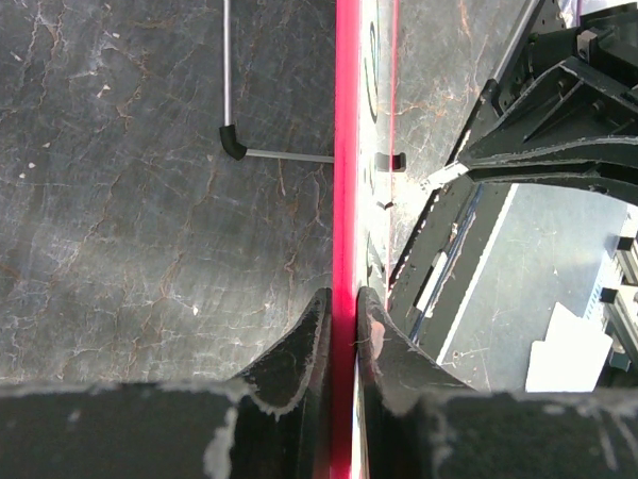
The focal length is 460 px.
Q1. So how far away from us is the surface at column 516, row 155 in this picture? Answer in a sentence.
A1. Seen from the camera, the surface at column 516, row 155 lies at a depth of 26.2 cm.

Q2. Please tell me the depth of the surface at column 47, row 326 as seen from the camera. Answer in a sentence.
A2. The surface at column 47, row 326 sits 27.1 cm from the camera.

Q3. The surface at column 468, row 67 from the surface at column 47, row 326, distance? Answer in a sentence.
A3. The estimated distance from the surface at column 47, row 326 to the surface at column 468, row 67 is 45.2 cm.

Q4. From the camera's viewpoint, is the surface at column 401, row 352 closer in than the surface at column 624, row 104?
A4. yes

